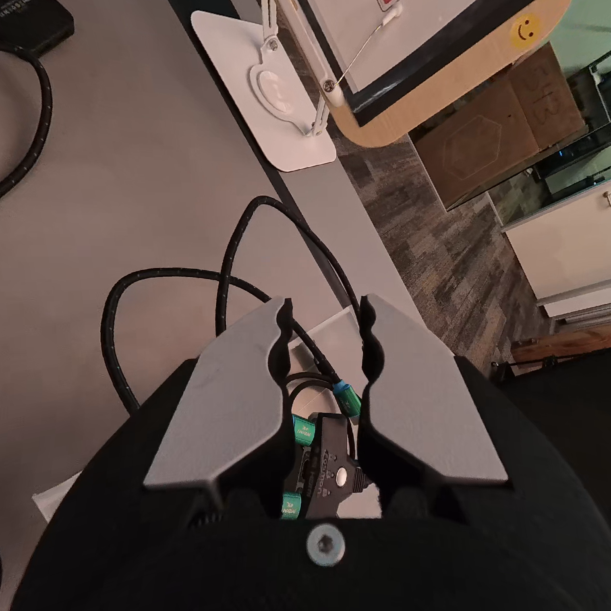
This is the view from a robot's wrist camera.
camera to the surface at column 378, row 301 distance pls
[centimetres] Just the number. Answer: 12.0
Which is the more distant of the surface at column 54, row 361 and the surface at column 439, row 461? Answer: surface at column 54, row 361
Is the surface at column 446, row 256 in front of the surface at column 610, row 302, as seen from the camera? Reply YES or NO. Answer: YES
How far do you reckon the surface at column 54, row 361 is from the surface at column 378, row 301 in centimetres? Just the number. Answer: 26.2
Depth reading at the surface at column 156, row 500 in centimetres? Just the number. Answer: 6.1
How far is the surface at column 398, row 578 from me, looking through this camera in centimetres? Just the number. Answer: 4.4
For the log: distance between the surface at column 610, row 302 and the surface at column 439, row 461 in centimetres? Just the number. Answer: 436.2
